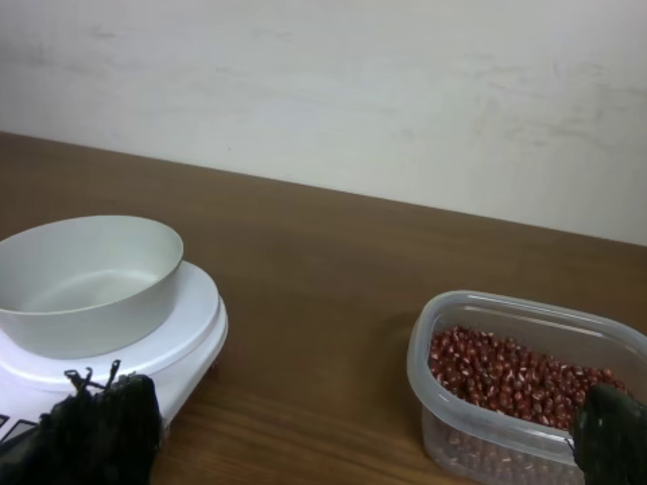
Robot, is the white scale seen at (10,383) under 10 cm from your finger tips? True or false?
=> False
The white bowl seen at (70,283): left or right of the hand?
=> Left
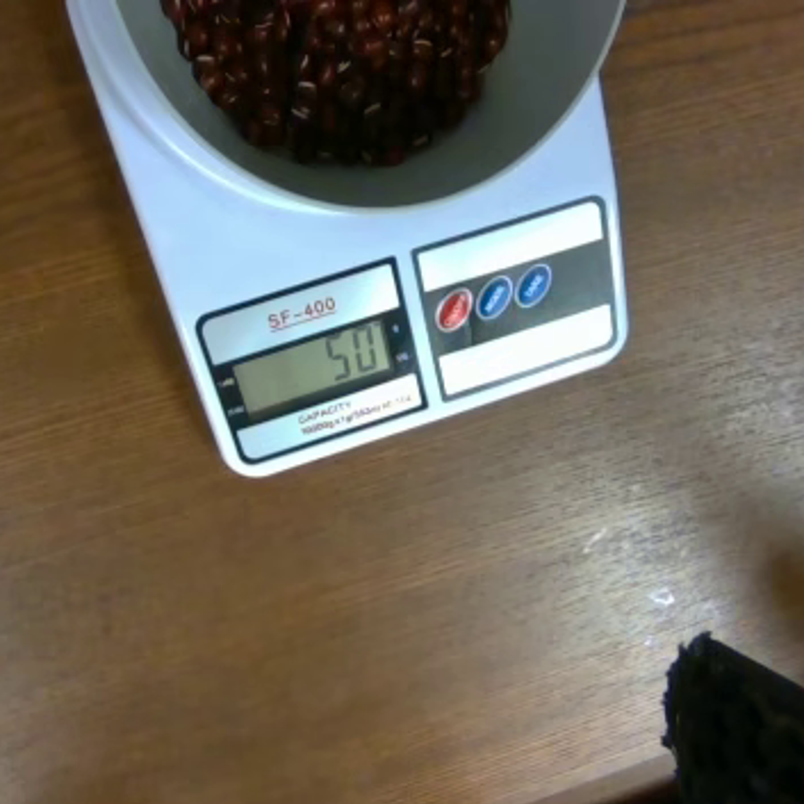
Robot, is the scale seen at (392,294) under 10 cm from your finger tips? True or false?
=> False
